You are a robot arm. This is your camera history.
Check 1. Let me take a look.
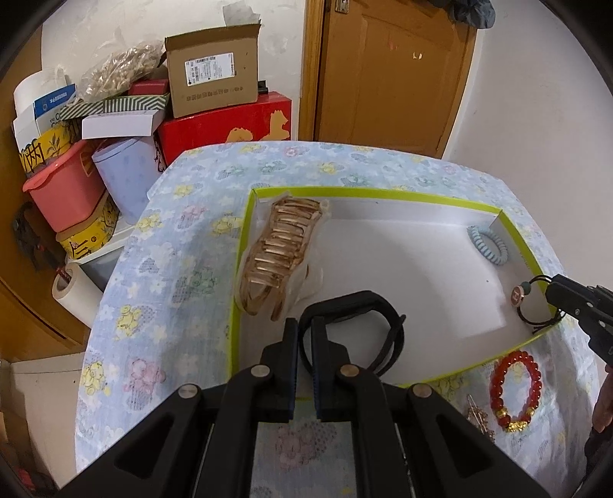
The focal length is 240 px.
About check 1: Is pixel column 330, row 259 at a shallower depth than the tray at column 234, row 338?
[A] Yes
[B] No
[B] No
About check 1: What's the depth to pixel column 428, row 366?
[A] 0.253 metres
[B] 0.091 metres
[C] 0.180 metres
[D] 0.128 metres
[D] 0.128 metres
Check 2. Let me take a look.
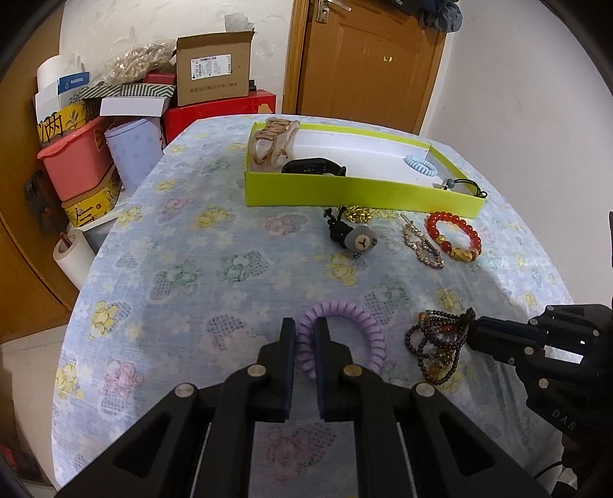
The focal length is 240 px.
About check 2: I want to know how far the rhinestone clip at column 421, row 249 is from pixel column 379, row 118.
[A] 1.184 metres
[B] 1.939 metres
[A] 1.184 metres
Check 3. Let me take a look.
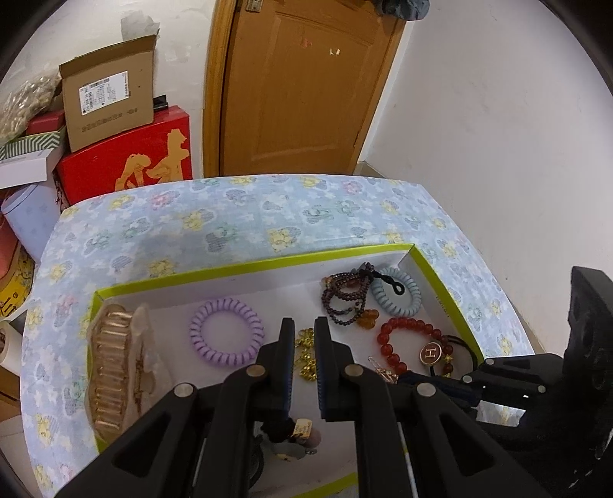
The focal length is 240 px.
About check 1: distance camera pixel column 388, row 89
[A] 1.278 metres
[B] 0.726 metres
[B] 0.726 metres
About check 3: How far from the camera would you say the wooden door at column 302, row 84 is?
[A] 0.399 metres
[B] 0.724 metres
[B] 0.724 metres
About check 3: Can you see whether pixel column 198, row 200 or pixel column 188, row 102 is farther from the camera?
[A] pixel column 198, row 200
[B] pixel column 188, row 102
[B] pixel column 188, row 102
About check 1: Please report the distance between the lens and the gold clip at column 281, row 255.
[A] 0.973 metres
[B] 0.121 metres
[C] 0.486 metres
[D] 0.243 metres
[B] 0.121 metres
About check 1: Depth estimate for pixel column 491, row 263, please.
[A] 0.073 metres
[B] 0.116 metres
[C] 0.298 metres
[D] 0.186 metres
[D] 0.186 metres
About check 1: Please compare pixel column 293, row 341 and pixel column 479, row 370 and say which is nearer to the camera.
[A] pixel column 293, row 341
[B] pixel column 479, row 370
[A] pixel column 293, row 341
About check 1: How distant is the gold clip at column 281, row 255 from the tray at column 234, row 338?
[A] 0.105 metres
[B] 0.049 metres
[B] 0.049 metres
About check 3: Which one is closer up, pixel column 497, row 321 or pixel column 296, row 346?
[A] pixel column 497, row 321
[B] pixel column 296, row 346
[B] pixel column 296, row 346
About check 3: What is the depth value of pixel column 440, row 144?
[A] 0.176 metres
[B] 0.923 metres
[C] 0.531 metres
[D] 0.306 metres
[B] 0.923 metres
